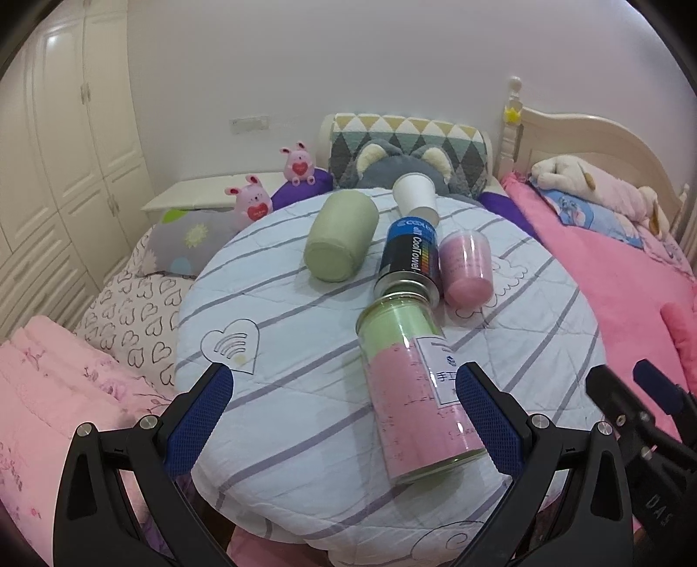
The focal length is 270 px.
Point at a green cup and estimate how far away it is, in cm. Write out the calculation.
Pixel: (342, 231)
Edge pixels: (312, 224), (368, 246)
Size in the image = √((368 − 312)² + (246 − 224)²) = 60 px
True size ≈ 6.8 cm
Depth = focal length × true size ÷ size in the image = 270 × 6.8 ÷ 60 = 30.6 cm
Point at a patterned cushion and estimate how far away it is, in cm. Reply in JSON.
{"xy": [463, 142], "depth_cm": 90.3}
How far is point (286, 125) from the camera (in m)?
1.152
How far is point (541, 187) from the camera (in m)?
0.848
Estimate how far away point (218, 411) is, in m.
0.090
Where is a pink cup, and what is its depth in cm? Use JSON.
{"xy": [463, 251], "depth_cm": 26.0}
